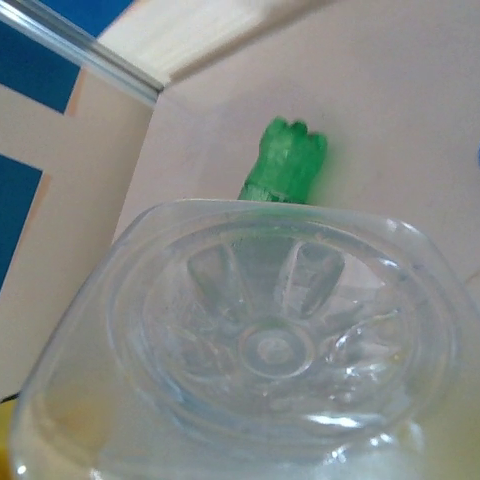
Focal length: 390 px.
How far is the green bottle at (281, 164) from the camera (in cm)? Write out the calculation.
True span ≈ 5.3 cm
Edges: (259, 155), (313, 177)
Span in the image = √((313 − 259)² + (177 − 155)²) = 58 px
Distance = focal length × true span / span in the image = 390 × 5.3 / 58 = 35.6 cm
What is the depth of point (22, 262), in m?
0.65
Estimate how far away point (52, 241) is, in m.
0.68
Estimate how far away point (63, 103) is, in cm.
69.3
